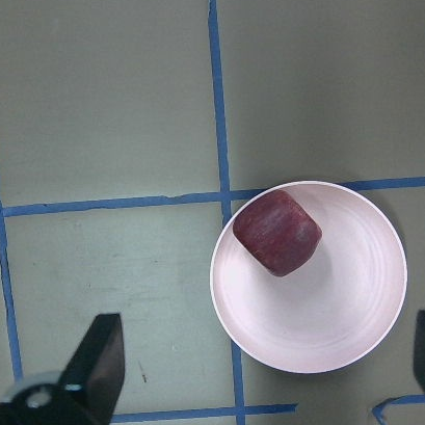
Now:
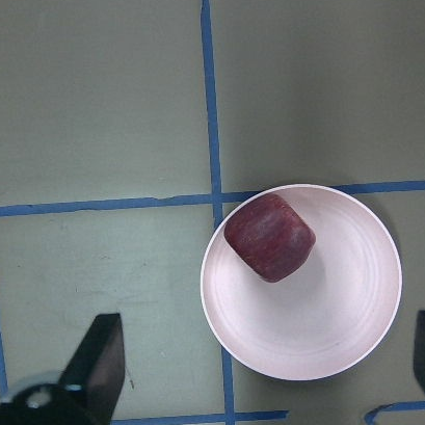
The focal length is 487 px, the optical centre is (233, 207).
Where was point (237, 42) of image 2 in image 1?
[244, 44]
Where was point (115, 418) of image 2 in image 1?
[128, 413]
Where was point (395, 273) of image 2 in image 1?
[400, 268]
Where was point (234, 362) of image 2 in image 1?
[243, 355]
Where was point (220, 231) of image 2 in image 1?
[229, 227]
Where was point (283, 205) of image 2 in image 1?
[289, 201]
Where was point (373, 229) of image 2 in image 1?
[378, 224]
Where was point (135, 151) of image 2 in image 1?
[146, 151]
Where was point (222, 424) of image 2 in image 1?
[233, 418]
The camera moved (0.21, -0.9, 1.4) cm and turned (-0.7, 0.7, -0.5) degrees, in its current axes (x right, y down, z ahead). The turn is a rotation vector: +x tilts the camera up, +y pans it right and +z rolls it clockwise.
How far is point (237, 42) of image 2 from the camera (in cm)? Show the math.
Match in image 1: (244, 44)
Lens distortion: small
Corrected for the turn = (244, 44) rotated by (0.7, -0.7, 0.5) degrees = (240, 37)
Disparity in y = 37 − 42 = -5 px, too small to triangulate
Depth by eye ≈ 47.2 cm
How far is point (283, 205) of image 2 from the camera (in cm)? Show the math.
Match in image 1: (289, 201)
Lens distortion: small
Corrected for the turn = (289, 201) rotated by (0.7, -0.7, 0.5) degrees = (283, 196)
Disparity in y = 196 − 205 = -9 px, too small to triangulate
Depth by eye ≈ 43.1 cm
